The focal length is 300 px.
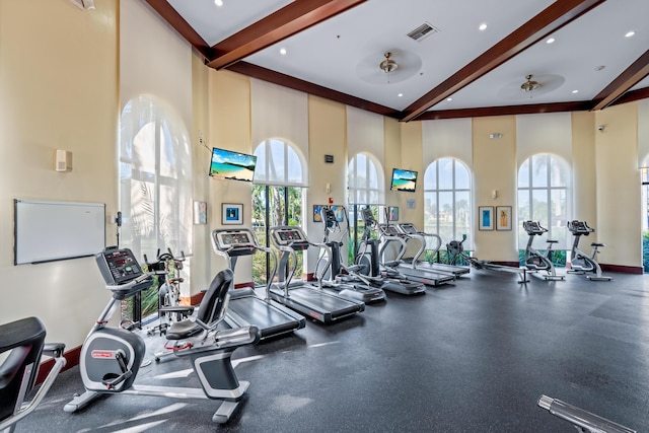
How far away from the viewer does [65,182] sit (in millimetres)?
3344

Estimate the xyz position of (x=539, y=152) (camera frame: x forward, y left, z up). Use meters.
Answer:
(9.51, -6.73, 2.00)

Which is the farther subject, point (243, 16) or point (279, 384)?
point (243, 16)

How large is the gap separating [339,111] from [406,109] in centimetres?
266

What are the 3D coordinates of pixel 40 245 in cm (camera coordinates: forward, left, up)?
(309, 289, -30)

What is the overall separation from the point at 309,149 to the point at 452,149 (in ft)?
16.8

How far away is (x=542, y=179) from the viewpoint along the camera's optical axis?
955 centimetres

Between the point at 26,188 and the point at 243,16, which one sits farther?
the point at 243,16

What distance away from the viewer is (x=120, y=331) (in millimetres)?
2709

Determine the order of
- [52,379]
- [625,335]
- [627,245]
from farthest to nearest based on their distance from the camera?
[627,245] → [625,335] → [52,379]

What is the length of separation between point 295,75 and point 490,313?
6590 millimetres

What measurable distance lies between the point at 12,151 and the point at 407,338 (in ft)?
15.9

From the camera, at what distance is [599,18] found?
17.5 ft

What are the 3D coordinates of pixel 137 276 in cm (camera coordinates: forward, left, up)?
(282, 174, -55)

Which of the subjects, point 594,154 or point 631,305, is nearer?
point 631,305

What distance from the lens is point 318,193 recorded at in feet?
26.4

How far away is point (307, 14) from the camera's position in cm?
467

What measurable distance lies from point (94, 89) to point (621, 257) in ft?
41.3

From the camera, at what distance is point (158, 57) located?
15.9ft

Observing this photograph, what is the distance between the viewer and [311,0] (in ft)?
15.2

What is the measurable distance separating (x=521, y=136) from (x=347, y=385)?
9.85 metres

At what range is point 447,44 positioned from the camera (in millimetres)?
6105

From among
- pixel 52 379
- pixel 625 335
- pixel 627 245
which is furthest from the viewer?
pixel 627 245
